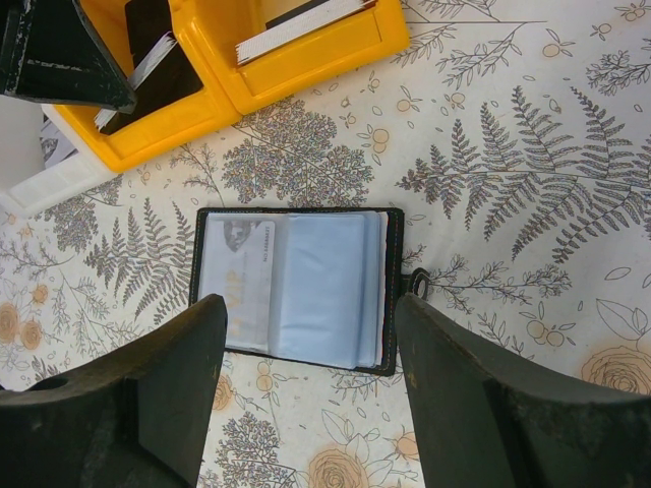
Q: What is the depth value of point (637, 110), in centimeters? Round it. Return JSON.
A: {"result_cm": 24}
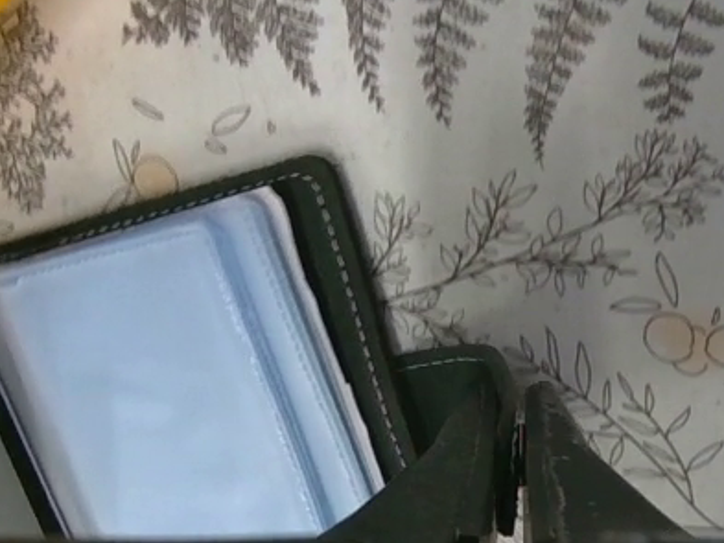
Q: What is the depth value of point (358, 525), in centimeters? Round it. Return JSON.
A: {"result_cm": 8}
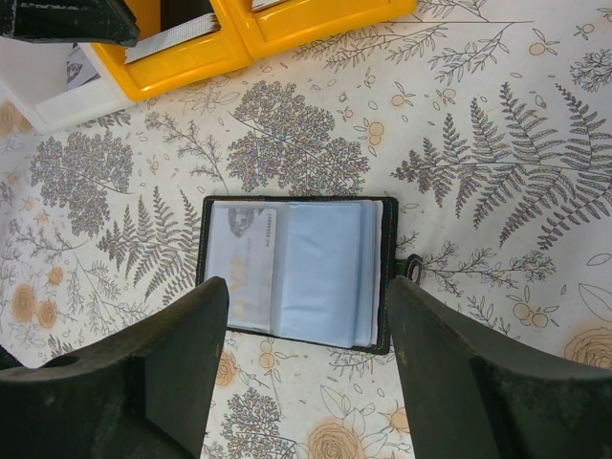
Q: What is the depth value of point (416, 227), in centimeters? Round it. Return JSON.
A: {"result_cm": 27}
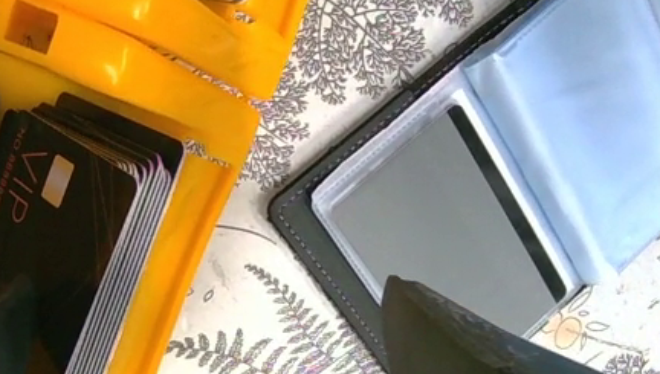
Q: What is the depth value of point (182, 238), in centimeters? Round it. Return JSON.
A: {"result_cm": 15}
